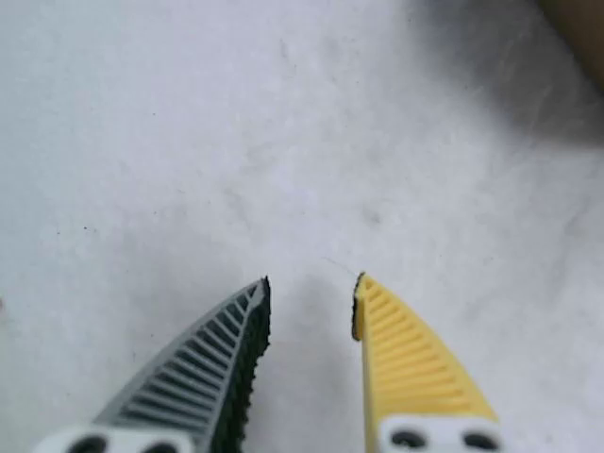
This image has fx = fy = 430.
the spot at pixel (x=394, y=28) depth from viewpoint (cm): 19.9
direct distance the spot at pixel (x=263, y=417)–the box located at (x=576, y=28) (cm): 19.8
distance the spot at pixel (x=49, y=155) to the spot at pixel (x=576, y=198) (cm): 28.4
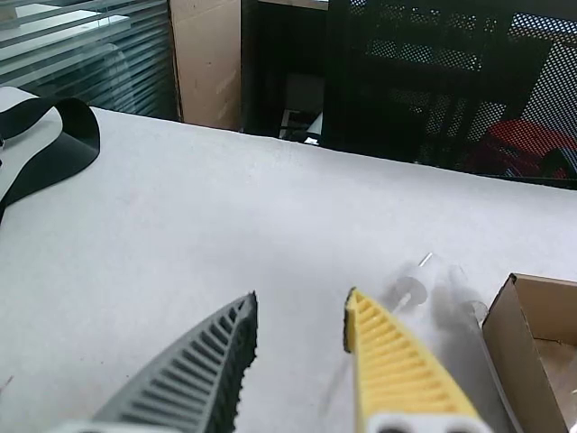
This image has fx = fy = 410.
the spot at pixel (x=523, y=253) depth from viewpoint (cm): 37.4
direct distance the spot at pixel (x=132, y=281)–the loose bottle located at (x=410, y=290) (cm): 21.4
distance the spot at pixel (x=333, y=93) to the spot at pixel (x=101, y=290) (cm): 49.7
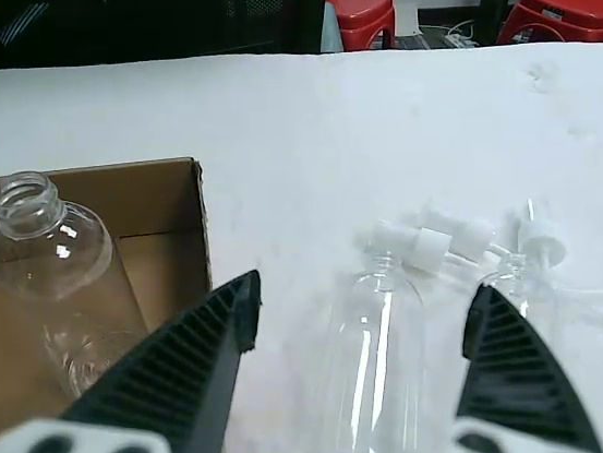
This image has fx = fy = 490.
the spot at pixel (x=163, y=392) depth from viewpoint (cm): 9.1
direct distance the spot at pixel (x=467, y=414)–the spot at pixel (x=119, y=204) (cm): 23.7
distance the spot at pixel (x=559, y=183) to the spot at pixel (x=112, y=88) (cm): 38.1
